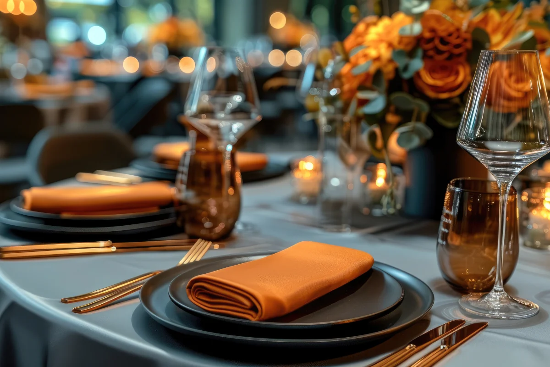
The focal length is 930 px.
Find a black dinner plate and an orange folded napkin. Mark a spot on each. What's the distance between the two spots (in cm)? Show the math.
Black dinner plate: at (285, 336), depth ≈ 78.2 cm
Orange folded napkin: at (278, 281), depth ≈ 82.5 cm
Offset across the image ≈ 4.2 cm
Depth offset = 82.5 − 78.2 = 4.3 cm
Straight-line distance = √(offset across the image² + depth offset²) = √(4.2² + 4.3²) = 6.0 cm
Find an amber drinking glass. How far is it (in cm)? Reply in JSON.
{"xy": [475, 235], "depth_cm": 92.0}
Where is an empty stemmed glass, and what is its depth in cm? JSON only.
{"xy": [222, 118], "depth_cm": 117.7}
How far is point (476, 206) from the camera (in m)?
0.915
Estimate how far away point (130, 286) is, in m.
0.921
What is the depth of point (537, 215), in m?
1.098
